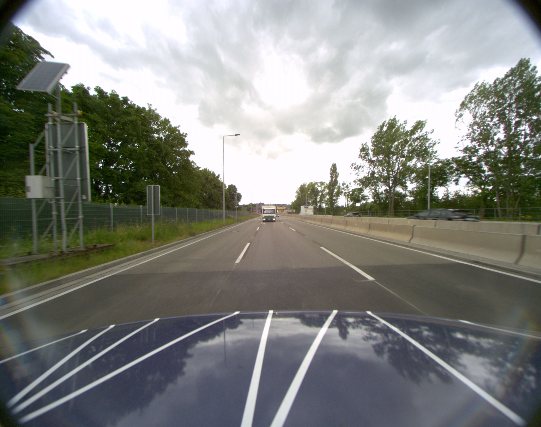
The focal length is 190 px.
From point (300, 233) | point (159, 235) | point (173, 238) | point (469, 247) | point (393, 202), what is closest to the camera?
point (469, 247)

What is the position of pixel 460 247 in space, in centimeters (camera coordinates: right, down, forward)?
(606, 103, 610)

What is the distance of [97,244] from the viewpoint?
7.88m

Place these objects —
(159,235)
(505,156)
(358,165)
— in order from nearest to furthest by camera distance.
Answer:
(159,235), (505,156), (358,165)

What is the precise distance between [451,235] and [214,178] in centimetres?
4602

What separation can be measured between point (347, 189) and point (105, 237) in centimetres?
6601

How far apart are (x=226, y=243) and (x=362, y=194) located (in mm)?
56023

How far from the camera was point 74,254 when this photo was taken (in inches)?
233

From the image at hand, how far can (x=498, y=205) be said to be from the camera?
2261 centimetres

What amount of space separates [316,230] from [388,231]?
5329 millimetres

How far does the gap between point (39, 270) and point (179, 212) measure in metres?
14.6

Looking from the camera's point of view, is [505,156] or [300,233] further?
[505,156]

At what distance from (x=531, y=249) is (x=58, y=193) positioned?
12978 mm

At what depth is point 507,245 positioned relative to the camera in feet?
16.2

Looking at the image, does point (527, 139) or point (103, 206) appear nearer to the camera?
point (103, 206)

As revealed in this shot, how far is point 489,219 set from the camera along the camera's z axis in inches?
357

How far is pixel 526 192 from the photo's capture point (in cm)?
2133

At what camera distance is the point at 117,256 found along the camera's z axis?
22.4 ft

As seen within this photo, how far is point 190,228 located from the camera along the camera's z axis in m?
14.9

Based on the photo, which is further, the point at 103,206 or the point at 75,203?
the point at 103,206

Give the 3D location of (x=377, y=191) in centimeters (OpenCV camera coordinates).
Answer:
(2466, -554, 4428)

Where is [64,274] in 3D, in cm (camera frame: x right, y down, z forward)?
(-544, 153, 499)

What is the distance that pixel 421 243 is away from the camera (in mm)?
7547
